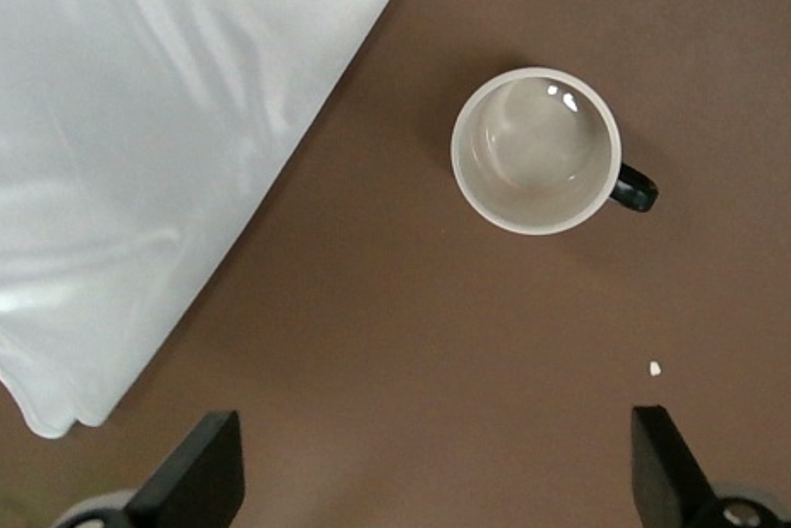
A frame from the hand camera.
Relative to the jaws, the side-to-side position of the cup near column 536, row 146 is 2.0 inches to the right.
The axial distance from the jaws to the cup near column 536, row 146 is 11.7 inches.
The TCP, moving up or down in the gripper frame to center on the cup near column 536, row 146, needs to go 1.8 inches up.
